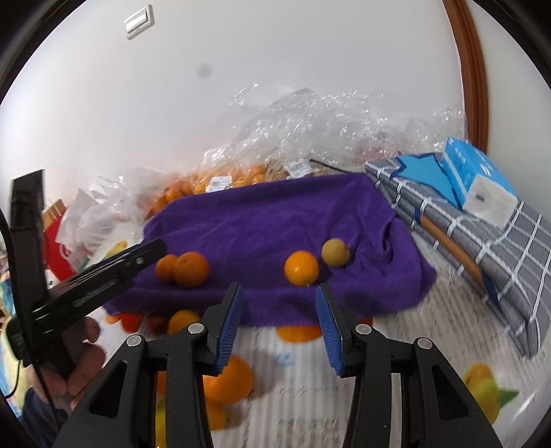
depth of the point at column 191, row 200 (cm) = 34.5
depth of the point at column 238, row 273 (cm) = 22.8
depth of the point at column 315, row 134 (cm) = 38.4
